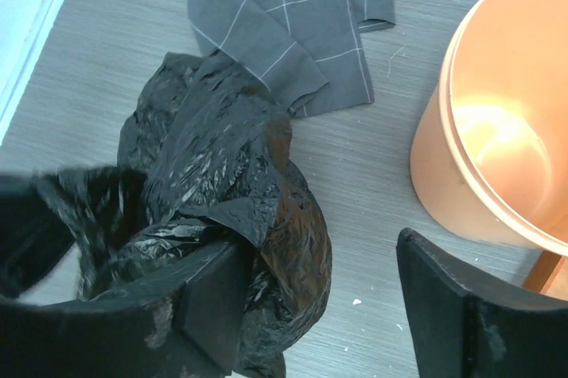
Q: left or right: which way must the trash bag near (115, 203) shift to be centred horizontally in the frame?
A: right
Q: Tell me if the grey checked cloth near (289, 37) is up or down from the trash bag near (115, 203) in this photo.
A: up
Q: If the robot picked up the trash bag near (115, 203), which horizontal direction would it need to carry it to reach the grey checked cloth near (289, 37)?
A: right
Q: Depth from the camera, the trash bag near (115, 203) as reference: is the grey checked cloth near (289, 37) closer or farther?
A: farther
